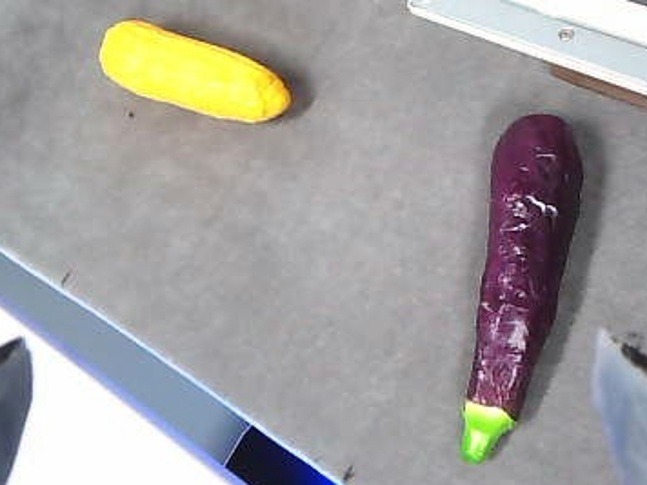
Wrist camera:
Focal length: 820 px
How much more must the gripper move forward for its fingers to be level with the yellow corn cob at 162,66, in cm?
approx. 36.5 centimeters
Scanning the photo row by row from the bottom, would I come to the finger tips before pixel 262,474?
no
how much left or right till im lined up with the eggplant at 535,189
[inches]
right by 3.9 inches
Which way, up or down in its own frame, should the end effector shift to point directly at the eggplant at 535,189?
down
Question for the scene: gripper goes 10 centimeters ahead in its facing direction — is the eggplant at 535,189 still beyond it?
yes
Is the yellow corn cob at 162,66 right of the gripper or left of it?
left
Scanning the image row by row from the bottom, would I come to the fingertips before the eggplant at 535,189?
yes
